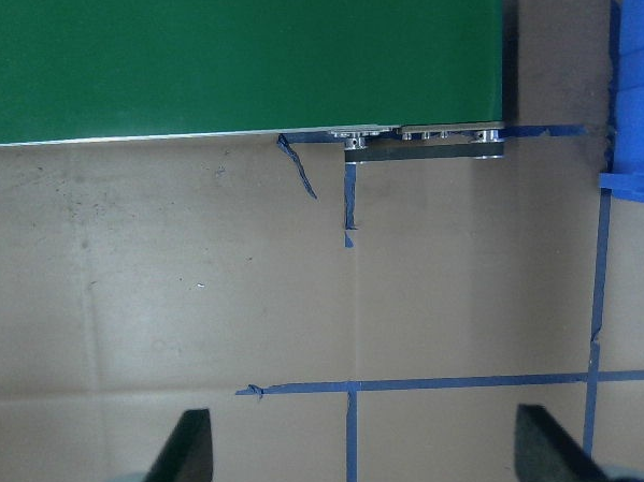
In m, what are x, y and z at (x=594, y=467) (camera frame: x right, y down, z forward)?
(0.060, 0.050, 0.110)

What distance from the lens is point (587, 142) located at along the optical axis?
0.453 meters

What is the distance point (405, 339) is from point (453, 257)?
0.299 ft

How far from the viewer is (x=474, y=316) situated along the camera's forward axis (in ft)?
1.569

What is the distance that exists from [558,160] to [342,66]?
0.739 feet

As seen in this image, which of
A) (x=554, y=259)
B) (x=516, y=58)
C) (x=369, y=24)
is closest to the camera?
(x=369, y=24)

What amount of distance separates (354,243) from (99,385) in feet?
0.921

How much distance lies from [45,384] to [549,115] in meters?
0.535

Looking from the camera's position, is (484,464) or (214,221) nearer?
(214,221)

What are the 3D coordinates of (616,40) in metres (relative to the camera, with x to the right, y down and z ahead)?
(0.261, -0.178, 0.438)

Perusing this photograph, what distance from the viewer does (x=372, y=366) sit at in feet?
1.589

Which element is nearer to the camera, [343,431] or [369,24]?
[369,24]

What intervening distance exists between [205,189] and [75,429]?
271 mm

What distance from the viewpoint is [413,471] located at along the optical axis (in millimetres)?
503

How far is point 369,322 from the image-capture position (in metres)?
0.477

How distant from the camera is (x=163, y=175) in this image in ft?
1.478

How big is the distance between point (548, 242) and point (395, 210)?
14.8 centimetres

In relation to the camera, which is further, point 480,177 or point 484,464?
point 484,464

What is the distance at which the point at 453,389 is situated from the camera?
0.490m

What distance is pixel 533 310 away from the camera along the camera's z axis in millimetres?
479

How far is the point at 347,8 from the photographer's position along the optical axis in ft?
1.201

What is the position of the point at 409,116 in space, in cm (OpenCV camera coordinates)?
(6.6, -9.4, 37.6)

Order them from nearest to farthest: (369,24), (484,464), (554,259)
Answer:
(369,24) → (554,259) → (484,464)
